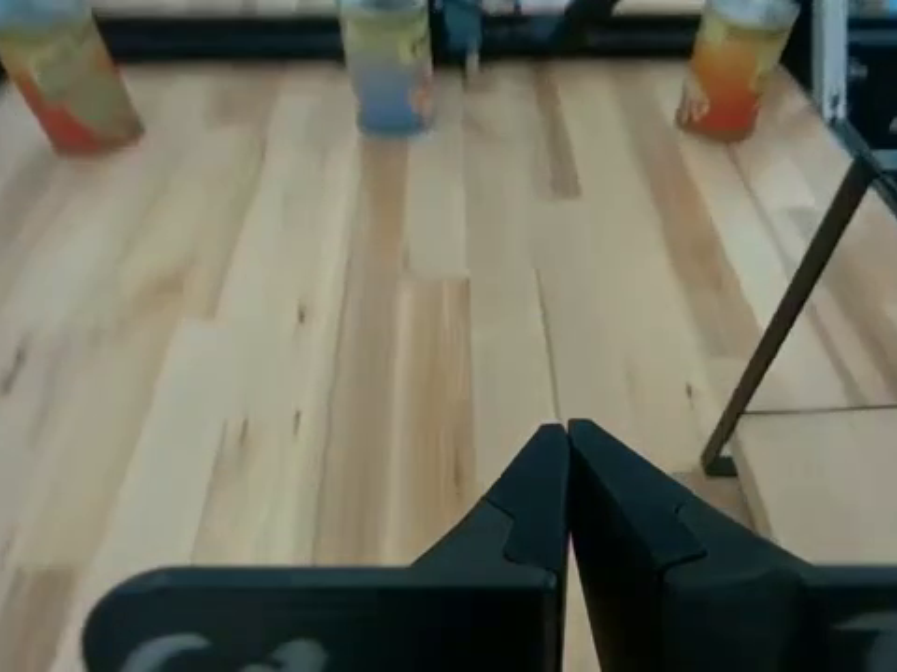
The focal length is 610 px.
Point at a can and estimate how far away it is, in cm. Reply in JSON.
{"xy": [744, 30], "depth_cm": 43.1}
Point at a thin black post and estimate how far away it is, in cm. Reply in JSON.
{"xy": [860, 176], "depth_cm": 17.6}
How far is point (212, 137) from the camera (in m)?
0.483
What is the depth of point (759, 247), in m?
0.418
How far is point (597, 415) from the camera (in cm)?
32.7
